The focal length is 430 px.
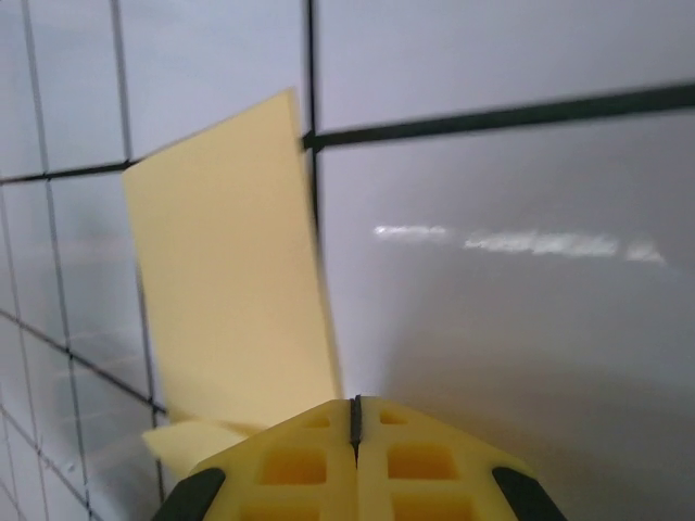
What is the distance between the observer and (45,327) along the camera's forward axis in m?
0.269

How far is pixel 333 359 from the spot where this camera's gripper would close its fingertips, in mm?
20

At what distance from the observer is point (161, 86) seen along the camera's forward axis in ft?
0.472

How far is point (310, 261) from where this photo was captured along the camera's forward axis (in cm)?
11.0

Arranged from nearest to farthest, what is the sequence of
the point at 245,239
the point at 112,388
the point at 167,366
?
the point at 245,239
the point at 167,366
the point at 112,388

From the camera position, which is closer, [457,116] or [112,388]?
[457,116]

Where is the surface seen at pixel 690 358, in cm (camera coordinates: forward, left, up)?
(6.3, -5.1, -1.4)

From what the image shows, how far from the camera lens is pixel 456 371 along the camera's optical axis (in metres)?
0.087

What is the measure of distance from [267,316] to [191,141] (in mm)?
62

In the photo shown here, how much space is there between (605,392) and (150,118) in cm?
15.7

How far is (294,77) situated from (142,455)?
18.3cm

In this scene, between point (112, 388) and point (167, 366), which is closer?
point (167, 366)

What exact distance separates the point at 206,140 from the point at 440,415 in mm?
103

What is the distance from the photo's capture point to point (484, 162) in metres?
0.078

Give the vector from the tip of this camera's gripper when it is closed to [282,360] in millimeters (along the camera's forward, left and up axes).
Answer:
(29, 20, 7)

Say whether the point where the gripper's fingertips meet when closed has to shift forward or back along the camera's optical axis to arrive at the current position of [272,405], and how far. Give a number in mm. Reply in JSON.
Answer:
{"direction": "forward", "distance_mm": 36}

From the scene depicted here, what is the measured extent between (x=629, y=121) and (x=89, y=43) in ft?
0.648

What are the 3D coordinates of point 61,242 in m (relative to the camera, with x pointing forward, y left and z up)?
(0.229, 0.154, 0.012)

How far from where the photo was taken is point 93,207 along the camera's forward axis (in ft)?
0.636

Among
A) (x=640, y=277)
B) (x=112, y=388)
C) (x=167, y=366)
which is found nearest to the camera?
(x=640, y=277)

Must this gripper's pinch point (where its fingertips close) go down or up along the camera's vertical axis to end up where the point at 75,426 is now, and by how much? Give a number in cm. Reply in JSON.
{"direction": "down", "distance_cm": 6.3}

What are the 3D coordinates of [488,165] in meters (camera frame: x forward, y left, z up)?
(0.078, -0.026, 0.018)

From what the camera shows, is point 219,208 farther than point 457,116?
Yes

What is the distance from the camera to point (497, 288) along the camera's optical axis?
80 mm

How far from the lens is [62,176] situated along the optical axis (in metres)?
0.215

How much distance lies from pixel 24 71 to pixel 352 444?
0.887 ft

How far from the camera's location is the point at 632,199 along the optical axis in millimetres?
64
